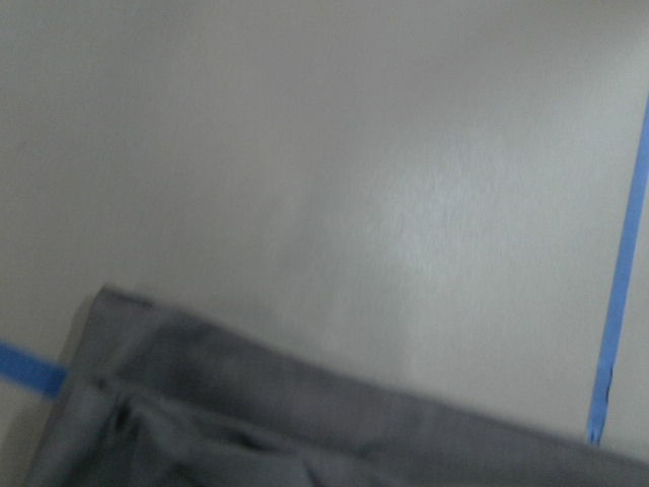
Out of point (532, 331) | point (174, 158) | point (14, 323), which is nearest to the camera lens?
point (14, 323)

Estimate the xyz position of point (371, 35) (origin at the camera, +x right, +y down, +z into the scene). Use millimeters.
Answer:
(22, -101, 226)

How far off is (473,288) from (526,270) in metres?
0.03

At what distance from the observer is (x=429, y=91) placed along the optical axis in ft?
0.75

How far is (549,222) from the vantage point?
0.24 metres

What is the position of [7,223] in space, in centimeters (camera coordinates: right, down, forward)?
(-11.1, -0.8, 16.4)

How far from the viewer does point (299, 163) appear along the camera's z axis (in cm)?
20.2

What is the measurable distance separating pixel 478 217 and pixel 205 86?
0.446 ft

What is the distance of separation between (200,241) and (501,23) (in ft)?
0.65

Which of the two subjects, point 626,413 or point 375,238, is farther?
point 626,413

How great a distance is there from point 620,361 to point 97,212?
24.5 cm

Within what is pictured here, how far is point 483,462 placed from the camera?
0.646 ft

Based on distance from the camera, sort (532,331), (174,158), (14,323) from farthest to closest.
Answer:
(532,331) > (174,158) > (14,323)

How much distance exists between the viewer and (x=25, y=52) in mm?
178

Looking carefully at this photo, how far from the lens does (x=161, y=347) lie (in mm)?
168

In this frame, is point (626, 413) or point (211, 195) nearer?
point (211, 195)

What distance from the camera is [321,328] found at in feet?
0.62

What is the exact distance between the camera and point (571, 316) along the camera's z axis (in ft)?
0.75

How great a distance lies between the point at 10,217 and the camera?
0.17 m

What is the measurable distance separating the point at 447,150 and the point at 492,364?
0.331 feet

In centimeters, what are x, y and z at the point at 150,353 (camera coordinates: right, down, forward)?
(-6.2, 3.8, 16.7)

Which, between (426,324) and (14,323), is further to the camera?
(426,324)

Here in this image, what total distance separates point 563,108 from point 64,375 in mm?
265
